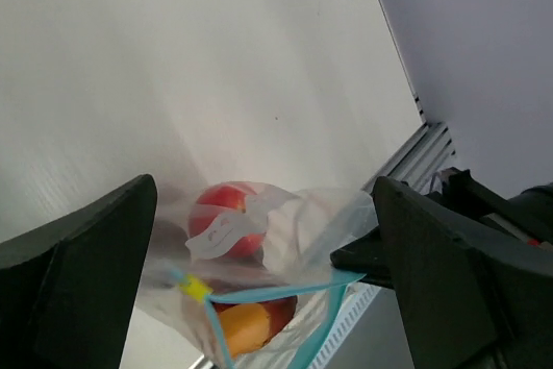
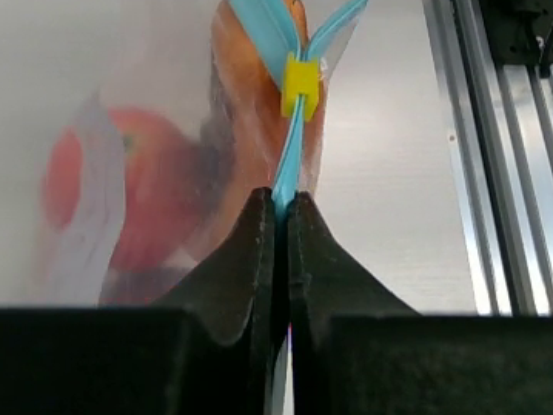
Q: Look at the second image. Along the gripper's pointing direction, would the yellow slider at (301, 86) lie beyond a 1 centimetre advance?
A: Yep.
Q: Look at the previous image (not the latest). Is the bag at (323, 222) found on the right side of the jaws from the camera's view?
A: Yep.
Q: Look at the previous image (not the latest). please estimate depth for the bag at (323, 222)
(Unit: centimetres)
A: 30.8 centimetres.
